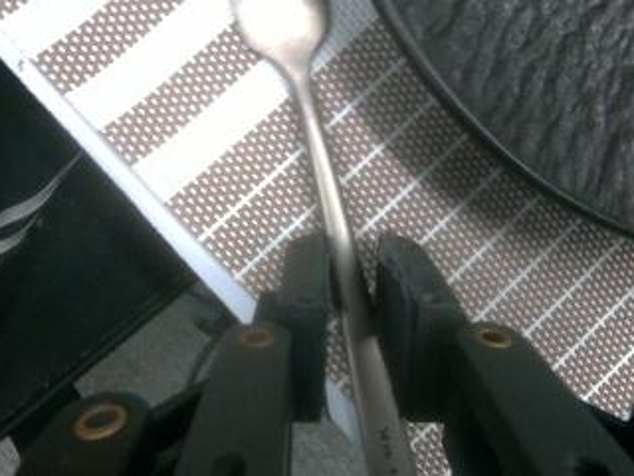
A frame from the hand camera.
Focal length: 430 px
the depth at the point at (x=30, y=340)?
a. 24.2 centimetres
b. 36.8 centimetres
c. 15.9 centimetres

a

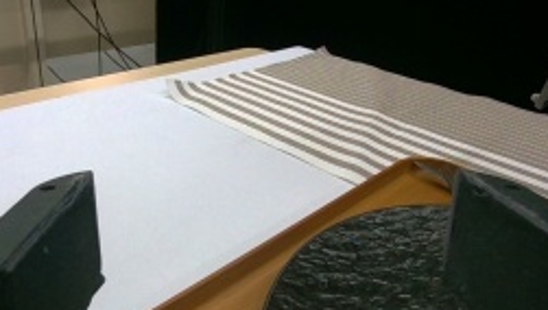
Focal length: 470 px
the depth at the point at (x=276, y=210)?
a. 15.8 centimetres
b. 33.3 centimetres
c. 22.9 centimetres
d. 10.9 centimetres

b

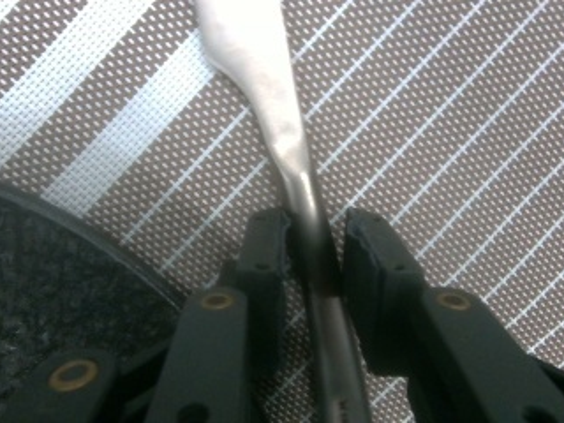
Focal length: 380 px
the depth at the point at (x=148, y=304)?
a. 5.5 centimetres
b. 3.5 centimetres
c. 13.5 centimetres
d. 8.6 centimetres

d

